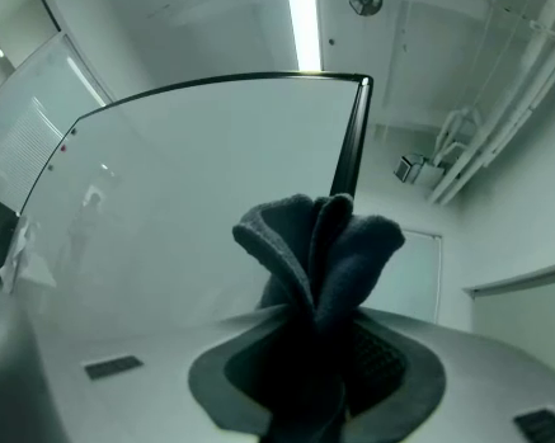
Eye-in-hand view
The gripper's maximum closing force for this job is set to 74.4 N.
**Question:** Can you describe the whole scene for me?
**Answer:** A dark bunched-up cloth is held in front of the camera, with a large pale board with a dark frame behind it. The room has pale walls, a bright strip light on the ceiling and some white pipes or rails at the upper right. The whole picture has a greenish tint and a curved, wide-angle look.

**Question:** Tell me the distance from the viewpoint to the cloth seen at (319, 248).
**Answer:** It's 0.10 meters away.

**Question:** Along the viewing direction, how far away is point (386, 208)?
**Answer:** That's 2.05 meters.

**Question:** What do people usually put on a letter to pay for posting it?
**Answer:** A postage stamp

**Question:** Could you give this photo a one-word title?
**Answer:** Wiping

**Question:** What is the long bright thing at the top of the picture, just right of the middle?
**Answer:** A ceiling light

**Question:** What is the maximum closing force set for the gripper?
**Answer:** The gripper's maximum closing force is set to 74.4 N.

